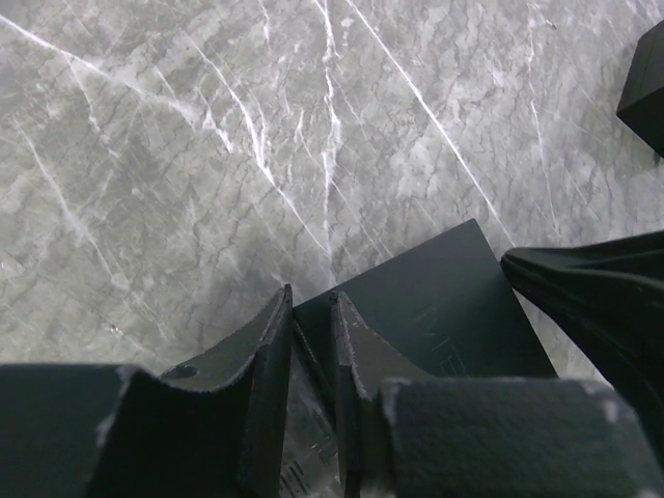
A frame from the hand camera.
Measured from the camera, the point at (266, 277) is 17.3 centimetres away.
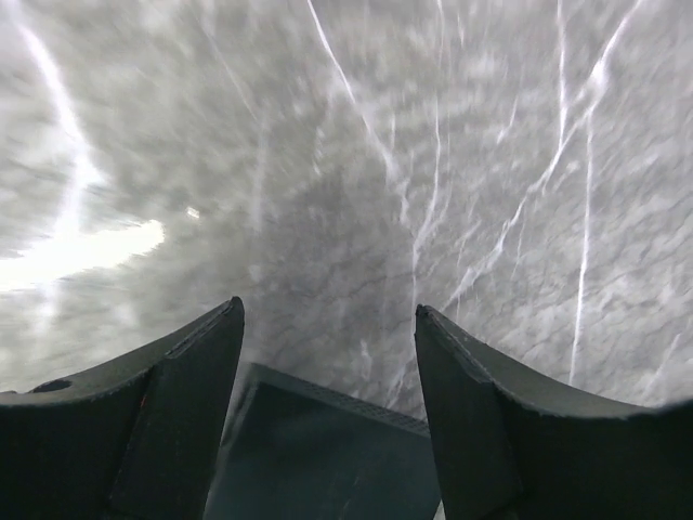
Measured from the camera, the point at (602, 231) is 24.2 centimetres away.
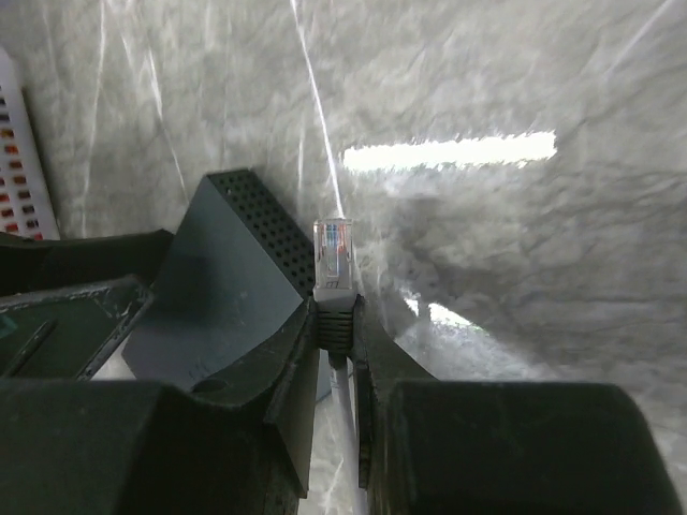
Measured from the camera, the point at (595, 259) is 12.1 centimetres away.
